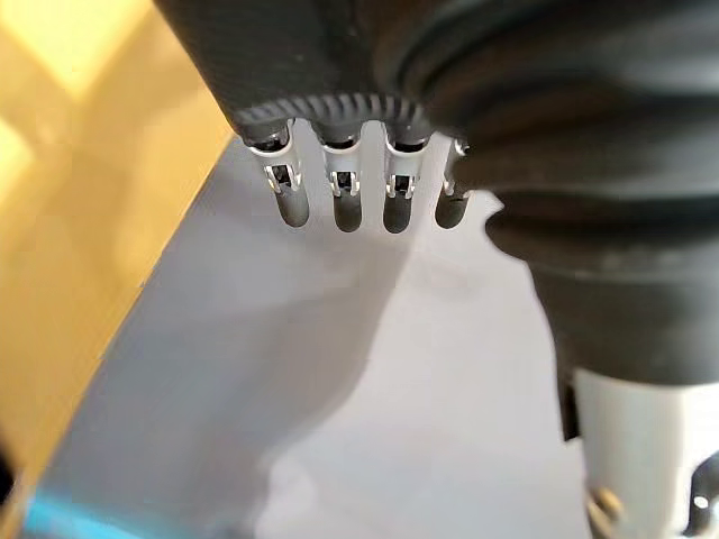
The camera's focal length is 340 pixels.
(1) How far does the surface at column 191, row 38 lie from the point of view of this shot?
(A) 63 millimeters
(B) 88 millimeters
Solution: (A) 63 millimeters
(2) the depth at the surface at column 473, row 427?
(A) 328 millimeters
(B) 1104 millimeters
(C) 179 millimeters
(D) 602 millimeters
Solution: (D) 602 millimeters
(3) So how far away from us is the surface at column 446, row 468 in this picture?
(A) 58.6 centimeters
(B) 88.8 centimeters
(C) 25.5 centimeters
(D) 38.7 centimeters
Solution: (A) 58.6 centimeters
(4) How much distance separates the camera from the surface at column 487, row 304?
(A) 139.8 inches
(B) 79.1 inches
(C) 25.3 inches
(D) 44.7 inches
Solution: (C) 25.3 inches
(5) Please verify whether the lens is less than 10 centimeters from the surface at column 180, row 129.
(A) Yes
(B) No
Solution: (B) No
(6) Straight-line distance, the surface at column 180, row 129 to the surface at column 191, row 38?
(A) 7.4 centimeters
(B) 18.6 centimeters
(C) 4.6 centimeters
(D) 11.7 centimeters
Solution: (B) 18.6 centimeters
